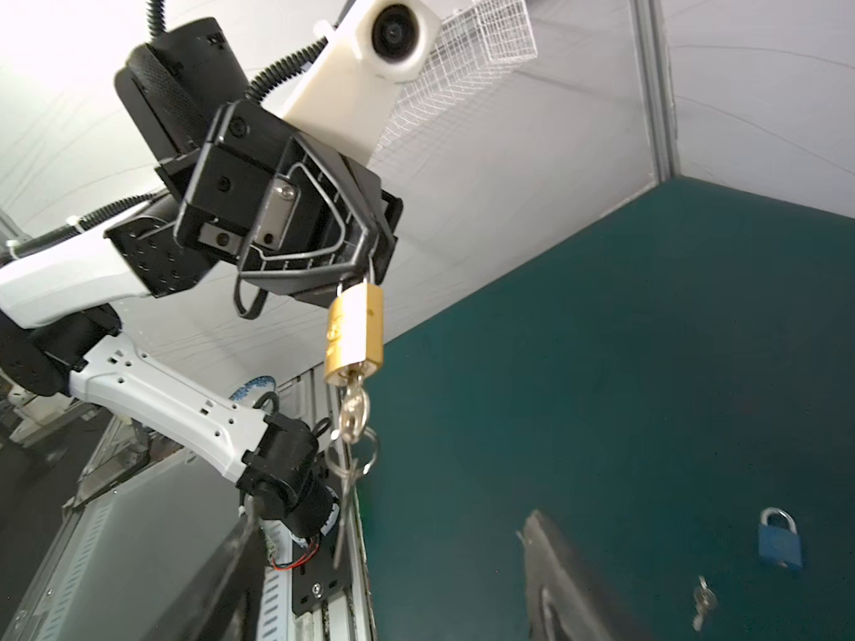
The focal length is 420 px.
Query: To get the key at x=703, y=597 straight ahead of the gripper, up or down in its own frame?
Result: down
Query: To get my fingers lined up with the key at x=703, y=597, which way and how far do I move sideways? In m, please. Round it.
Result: right 0.24m
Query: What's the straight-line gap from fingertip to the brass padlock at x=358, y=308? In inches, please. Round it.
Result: 2in
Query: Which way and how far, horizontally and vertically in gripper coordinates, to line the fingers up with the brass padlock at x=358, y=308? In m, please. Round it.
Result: left 0.01m; up 0.03m
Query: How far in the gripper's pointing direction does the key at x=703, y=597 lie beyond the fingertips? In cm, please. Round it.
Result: 13cm
